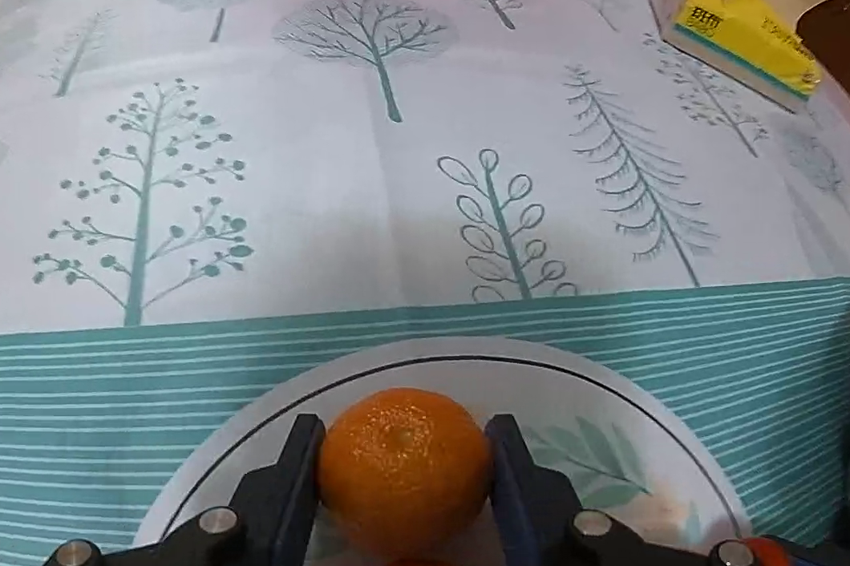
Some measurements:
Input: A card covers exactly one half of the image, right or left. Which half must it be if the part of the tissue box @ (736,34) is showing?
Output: left
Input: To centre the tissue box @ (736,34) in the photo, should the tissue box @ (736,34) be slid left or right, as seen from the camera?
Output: left
